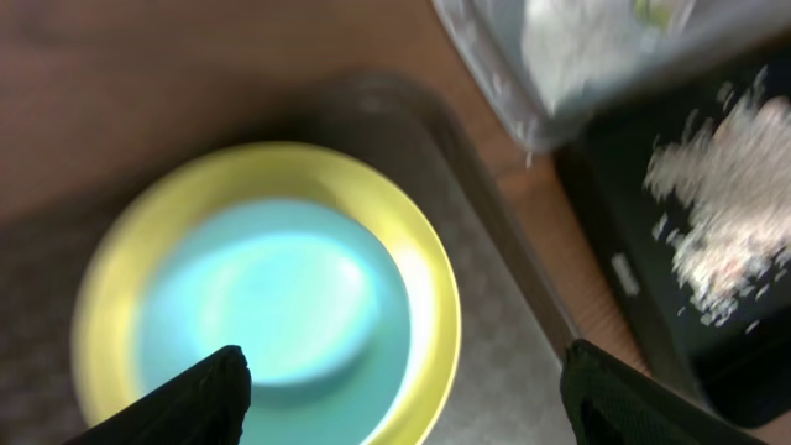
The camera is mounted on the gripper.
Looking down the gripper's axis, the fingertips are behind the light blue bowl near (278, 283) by 110mm.
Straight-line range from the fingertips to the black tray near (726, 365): 264mm.
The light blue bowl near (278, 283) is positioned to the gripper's left.
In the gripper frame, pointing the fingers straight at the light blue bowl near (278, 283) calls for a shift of 65mm left and 53mm down.
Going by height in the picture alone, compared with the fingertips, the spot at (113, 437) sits lower.
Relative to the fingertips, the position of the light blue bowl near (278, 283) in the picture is higher.
